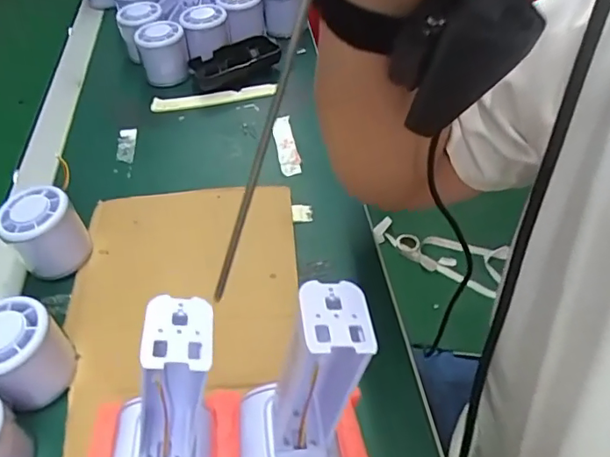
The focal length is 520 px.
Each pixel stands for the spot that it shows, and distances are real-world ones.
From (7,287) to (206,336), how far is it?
29.6 centimetres

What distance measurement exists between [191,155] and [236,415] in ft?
0.984

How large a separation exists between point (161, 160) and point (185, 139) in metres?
0.039

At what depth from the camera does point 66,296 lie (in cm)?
40.7

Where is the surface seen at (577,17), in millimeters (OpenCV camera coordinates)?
(138, -108, 279)

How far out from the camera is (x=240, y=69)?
582 millimetres

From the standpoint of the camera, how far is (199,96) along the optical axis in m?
0.578

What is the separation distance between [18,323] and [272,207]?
218mm

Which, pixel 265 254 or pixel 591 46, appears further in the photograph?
pixel 265 254

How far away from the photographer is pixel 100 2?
0.715m

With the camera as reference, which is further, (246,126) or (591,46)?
(246,126)

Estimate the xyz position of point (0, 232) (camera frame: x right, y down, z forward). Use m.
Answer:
(-0.231, 0.003, 0.380)

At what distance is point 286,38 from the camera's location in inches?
25.44

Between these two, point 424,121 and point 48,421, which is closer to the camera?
point 424,121

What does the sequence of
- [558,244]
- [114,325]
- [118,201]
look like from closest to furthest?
[558,244] < [114,325] < [118,201]

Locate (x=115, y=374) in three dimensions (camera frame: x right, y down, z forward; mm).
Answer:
(-132, 101, 355)

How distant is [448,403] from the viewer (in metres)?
0.532

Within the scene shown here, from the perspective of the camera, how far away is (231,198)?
1.517 feet

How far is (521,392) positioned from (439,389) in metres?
0.161

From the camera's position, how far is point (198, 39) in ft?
1.909

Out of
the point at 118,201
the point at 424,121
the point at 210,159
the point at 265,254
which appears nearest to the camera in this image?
the point at 424,121

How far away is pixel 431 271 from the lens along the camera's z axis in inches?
53.30

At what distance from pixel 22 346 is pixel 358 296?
22.8cm
